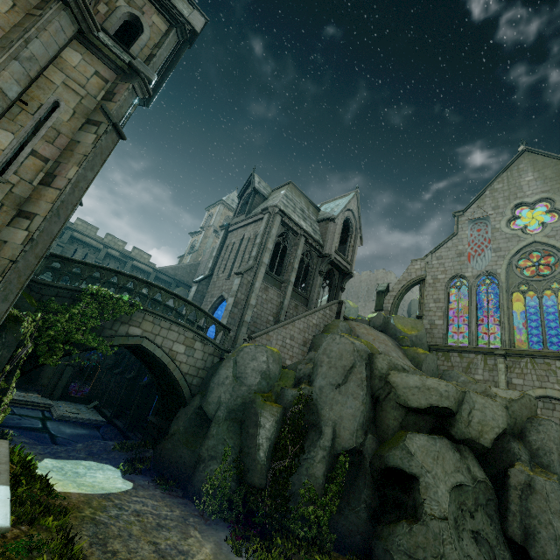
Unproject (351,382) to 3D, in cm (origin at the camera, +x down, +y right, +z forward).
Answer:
(458, 317, 1246)

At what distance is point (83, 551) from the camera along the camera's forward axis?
624 centimetres

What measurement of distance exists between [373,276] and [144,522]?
59.0 m

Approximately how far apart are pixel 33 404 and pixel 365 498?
2303 cm

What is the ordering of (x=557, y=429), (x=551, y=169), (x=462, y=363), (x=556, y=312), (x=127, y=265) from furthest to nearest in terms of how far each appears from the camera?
(x=556, y=312) → (x=127, y=265) → (x=551, y=169) → (x=462, y=363) → (x=557, y=429)

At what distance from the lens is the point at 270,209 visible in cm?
2303

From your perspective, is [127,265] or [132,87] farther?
[127,265]

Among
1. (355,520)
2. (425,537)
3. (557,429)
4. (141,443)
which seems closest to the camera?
(425,537)

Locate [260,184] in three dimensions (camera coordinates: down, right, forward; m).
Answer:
(-9.96, -2.05, 29.11)

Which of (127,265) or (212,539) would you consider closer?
(212,539)

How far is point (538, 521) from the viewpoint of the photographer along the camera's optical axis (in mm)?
9141

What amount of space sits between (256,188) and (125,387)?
20560mm

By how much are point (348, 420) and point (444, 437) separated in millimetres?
3501

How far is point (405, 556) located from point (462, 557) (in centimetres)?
158

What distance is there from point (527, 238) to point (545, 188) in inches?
199

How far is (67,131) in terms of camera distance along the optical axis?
28.2 feet

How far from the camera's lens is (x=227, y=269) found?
2466cm

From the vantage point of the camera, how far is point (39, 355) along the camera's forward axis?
32.4ft

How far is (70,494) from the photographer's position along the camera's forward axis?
864 centimetres

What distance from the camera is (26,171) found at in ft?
25.7

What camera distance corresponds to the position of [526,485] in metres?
9.80

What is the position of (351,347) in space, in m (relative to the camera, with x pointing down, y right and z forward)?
(3.24, 3.40, 13.37)

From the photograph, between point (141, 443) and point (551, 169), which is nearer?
point (141, 443)
